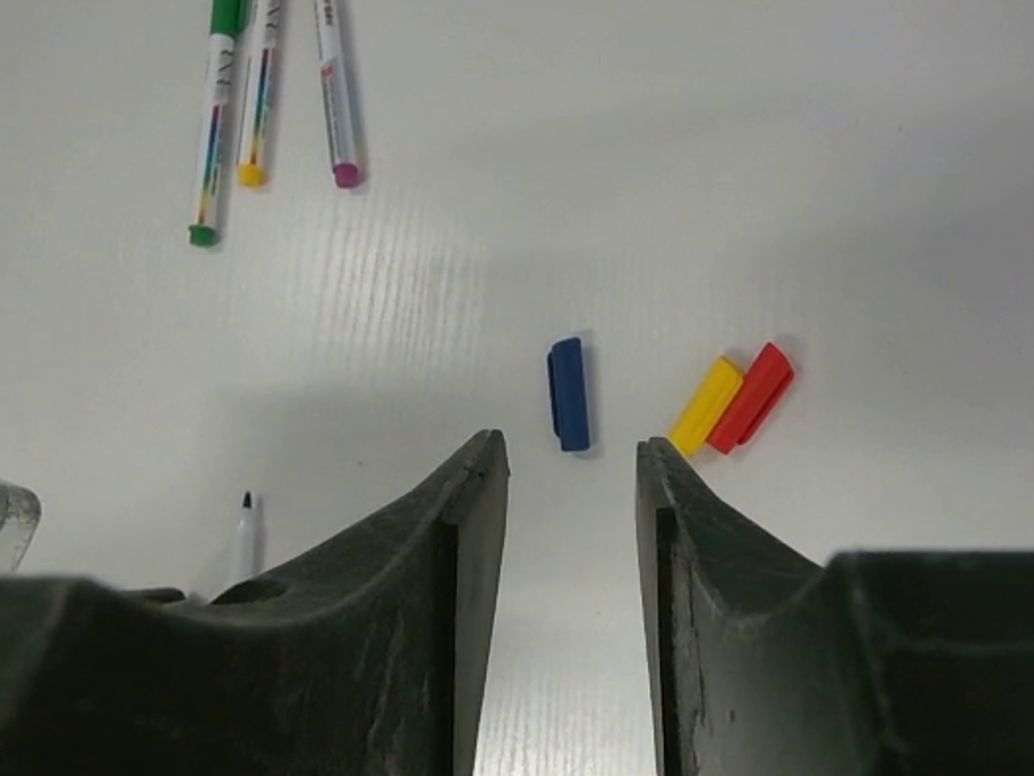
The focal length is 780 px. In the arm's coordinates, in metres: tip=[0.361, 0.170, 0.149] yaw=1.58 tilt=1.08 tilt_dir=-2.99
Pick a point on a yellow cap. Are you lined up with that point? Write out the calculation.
Yellow cap: at (706, 404)
Spot straight below the gripper: (693, 469)
Offset right in the picture ≈ 0.006 m
Offset up in the picture ≈ 0.022 m
Picture right, in the arm's axes = (cos(yaw), sin(yaw)) = (cos(1.58), sin(1.58)) = (-0.009, 1.000)
Picture up, in the arm's axes = (-sin(yaw), cos(yaw)) = (-1.000, -0.009)
Move = offset right × picture right + offset up × picture up = 0.006 × (-0.009, 1.000) + 0.022 × (-1.000, -0.009) = (-0.022, 0.006) m
Target = tip + move = (0.361, 0.170) + (-0.022, 0.006) = (0.339, 0.176) m
Distance to move = √((-0.022)² + 0.006²) = 0.023 m
Lined up (within 0.02 m)? 0.023 ≥ 0.02, so no
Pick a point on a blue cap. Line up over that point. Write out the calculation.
Blue cap: at (570, 394)
Spot straight below the gripper: (693, 469)
Offset right in the picture ≈ -0.044 m
Offset up in the picture ≈ 0.027 m
Picture right, in the arm's axes = (cos(yaw), sin(yaw)) = (cos(1.58), sin(1.58)) = (-0.009, 1.000)
Picture up, in the arm's axes = (-sin(yaw), cos(yaw)) = (-1.000, -0.009)
Move = offset right × picture right + offset up × picture up = -0.044 × (-0.009, 1.000) + 0.027 × (-1.000, -0.009) = (-0.027, -0.044) m
Target = tip + move = (0.361, 0.170) + (-0.027, -0.044) = (0.334, 0.126) m
Distance to move = √((-0.027)² + (-0.044)²) = 0.052 m
Lined up already (within 0.02 m)? 0.052 ≥ 0.02, so no
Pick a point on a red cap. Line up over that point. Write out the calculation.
Red cap: at (753, 394)
Spot straight below the gripper: (693, 469)
Offset right in the picture ≈ 0.022 m
Offset up in the picture ≈ 0.025 m
Picture right, in the arm's axes = (cos(yaw), sin(yaw)) = (cos(1.58), sin(1.58)) = (-0.009, 1.000)
Picture up, in the arm's axes = (-sin(yaw), cos(yaw)) = (-1.000, -0.009)
Move = offset right × picture right + offset up × picture up = 0.022 × (-0.009, 1.000) + 0.025 × (-1.000, -0.009) = (-0.025, 0.022) m
Target = tip + move = (0.361, 0.170) + (-0.025, 0.022) = (0.336, 0.192) m
Distance to move = √((-0.025)² + 0.022²) = 0.033 m
Lined up already (within 0.02 m)? 0.033 ≥ 0.02, so no
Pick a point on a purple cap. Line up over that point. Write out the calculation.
Purple cap: at (329, 38)
Spot straight below the gripper: (693, 469)
Offset right in the picture ≈ -0.155 m
Offset up in the picture ≈ 0.188 m
Picture right, in the arm's axes = (cos(yaw), sin(yaw)) = (cos(1.58), sin(1.58)) = (-0.009, 1.000)
Picture up, in the arm's axes = (-sin(yaw), cos(yaw)) = (-1.000, -0.009)
Move = offset right × picture right + offset up × picture up = -0.155 × (-0.009, 1.000) + 0.188 × (-1.000, -0.009) = (-0.187, -0.157) m
Target = tip + move = (0.361, 0.170) + (-0.187, -0.157) = (0.174, 0.013) m
Distance to move = √((-0.187)² + (-0.157)²) = 0.244 m
Lined up already (within 0.02 m)? 0.244 ≥ 0.02, so no
